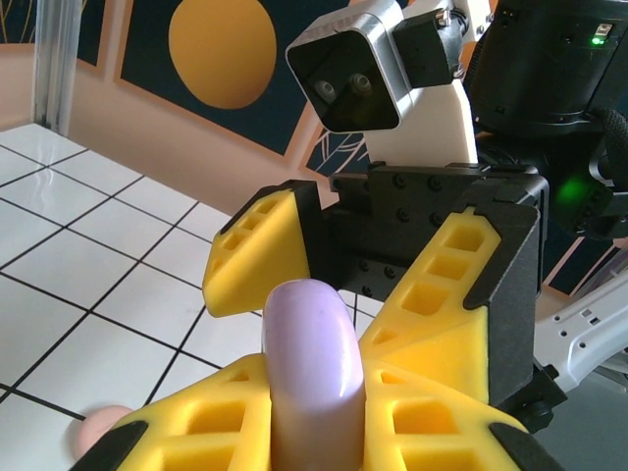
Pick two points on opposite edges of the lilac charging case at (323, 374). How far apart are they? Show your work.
Physical size ≈ 1.8 cm
Edges: (268, 379), (362, 372)
Size in the image = √((362 − 268)² + (379 − 372)²) = 94 px
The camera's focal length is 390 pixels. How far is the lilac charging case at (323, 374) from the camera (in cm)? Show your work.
Distance = focal length × physical size / size in the image = 390 × 1.8 / 94 = 7.5 cm
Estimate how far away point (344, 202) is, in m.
0.20
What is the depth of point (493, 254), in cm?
10.6
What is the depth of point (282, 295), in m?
0.09
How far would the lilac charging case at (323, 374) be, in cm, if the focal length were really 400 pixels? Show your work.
Distance = focal length × physical size / size in the image = 400 × 1.8 / 94 = 7.7 cm
